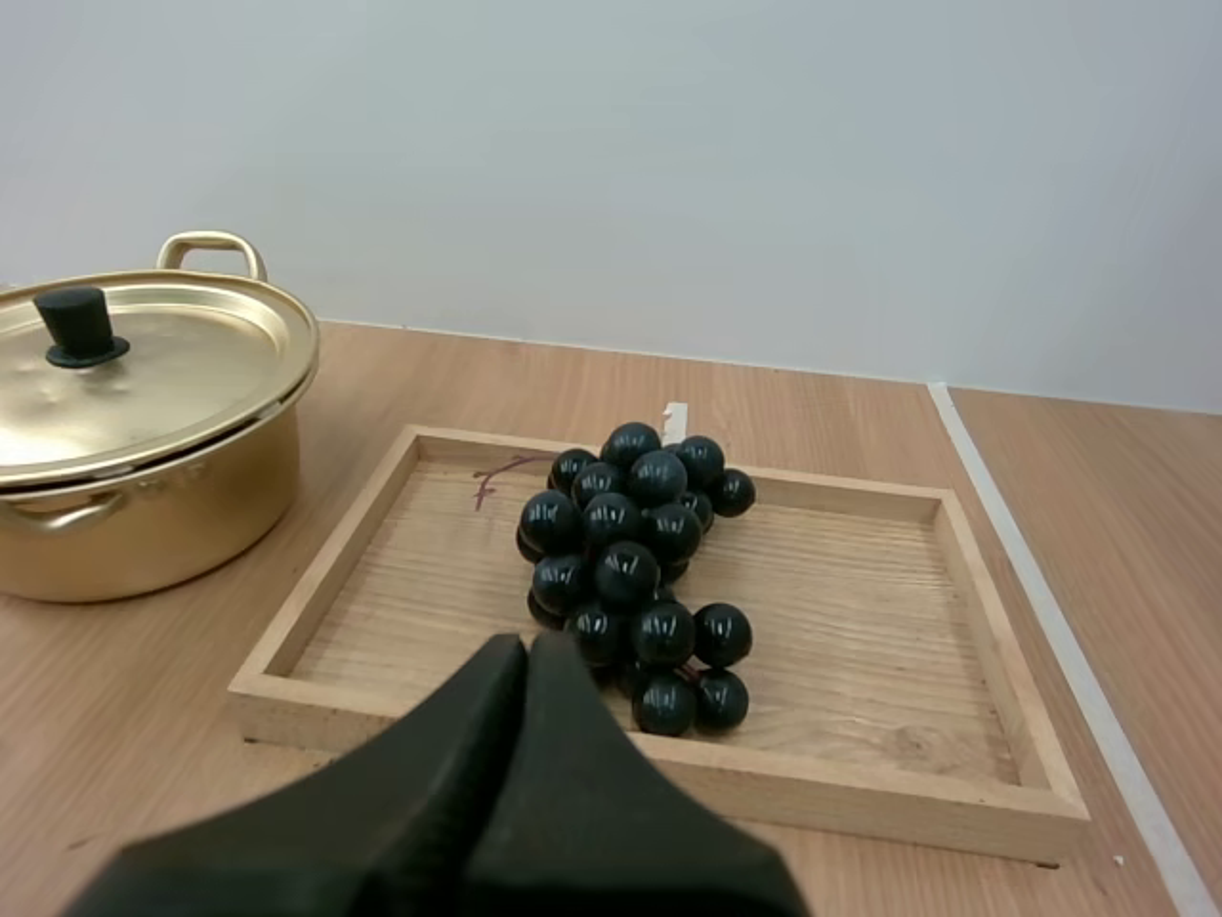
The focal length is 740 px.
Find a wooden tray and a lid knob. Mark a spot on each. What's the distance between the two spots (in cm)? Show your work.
Wooden tray: at (898, 725), depth ≈ 25.3 cm
Lid knob: at (73, 314), depth ≈ 27.3 cm
Gap across the image ≈ 33.3 cm
Depth gap = 27.3 - 25.3 = 2.0 cm
Straight-line distance = √(gap across the image² + depth gap²) = √(33.3² + 2.0²) = 33.4 cm
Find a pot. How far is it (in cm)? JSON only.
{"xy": [155, 383], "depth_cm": 28.1}
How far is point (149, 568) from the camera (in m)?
0.28
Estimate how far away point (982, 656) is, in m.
0.28
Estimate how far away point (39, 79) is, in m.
0.43
